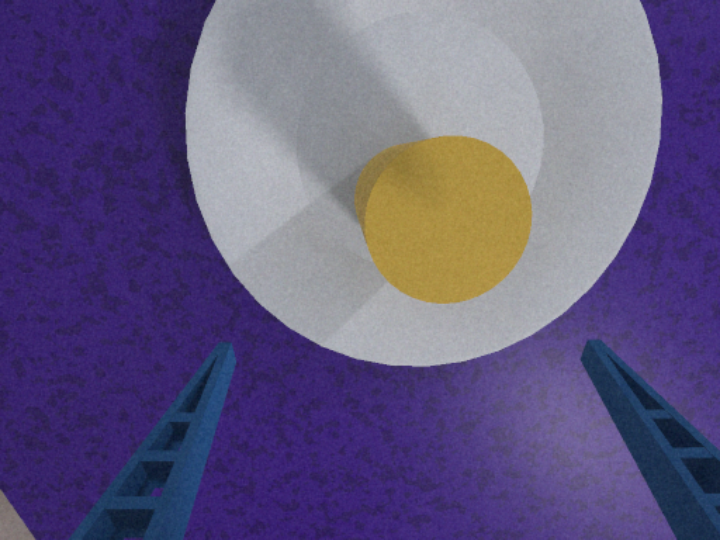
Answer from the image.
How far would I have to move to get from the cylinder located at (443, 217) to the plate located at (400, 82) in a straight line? approx. 8.9 cm
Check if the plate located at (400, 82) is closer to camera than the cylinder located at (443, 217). no
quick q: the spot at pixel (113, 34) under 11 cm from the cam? no
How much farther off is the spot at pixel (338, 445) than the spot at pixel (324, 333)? approx. 3.8 cm
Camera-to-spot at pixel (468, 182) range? approx. 12.1 cm
